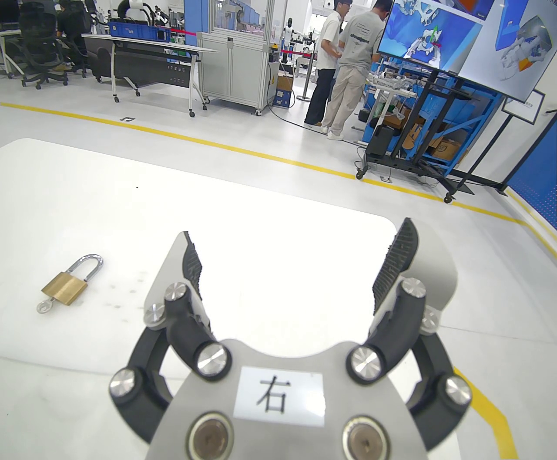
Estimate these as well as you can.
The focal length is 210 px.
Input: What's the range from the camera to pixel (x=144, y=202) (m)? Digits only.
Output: 0.406
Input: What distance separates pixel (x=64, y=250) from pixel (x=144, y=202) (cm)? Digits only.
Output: 15.2
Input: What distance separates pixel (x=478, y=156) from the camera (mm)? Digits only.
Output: 2457
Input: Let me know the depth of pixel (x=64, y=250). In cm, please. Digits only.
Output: 30.0
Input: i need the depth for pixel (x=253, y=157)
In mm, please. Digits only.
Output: 2169
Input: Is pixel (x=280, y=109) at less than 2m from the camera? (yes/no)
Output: No.
